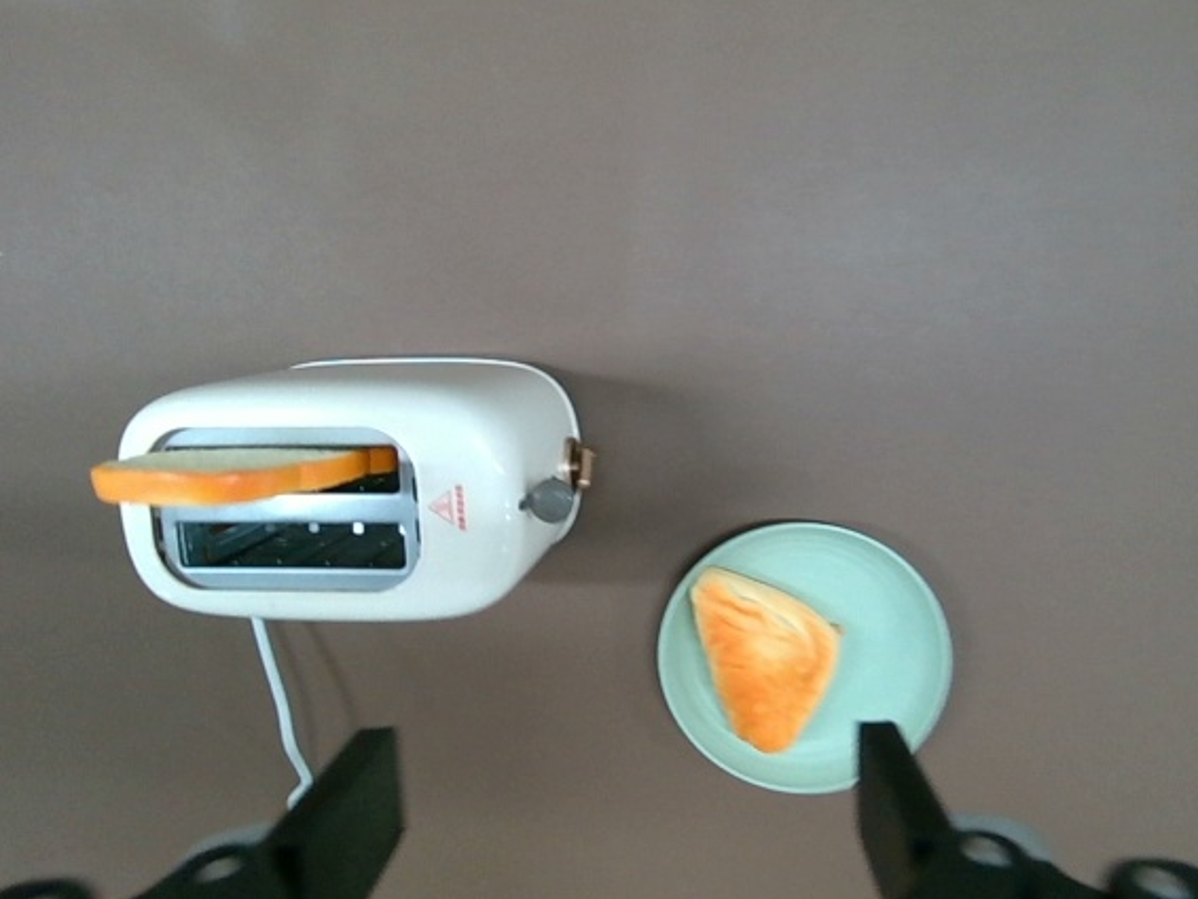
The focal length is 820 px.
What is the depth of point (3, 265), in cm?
58.6
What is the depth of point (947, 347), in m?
0.54
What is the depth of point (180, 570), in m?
0.44
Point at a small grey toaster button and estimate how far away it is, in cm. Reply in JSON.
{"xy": [553, 498], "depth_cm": 43.7}
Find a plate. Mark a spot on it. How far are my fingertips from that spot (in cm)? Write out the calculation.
Where the fingertips would meet: pixel (635, 719), depth ≈ 15.5 cm
Plate: pixel (911, 652), depth ≈ 56.9 cm
Forward = object depth − fingertip depth = 56.9 − 15.5 = 41.4 cm
Right of the fingertips ≈ 16.7 cm
Down from the fingertips ≈ 9.6 cm
Straight-line distance = √(forward² + right² + down²) = √(41.4² + 16.7² + 9.6²) = 45.7 cm
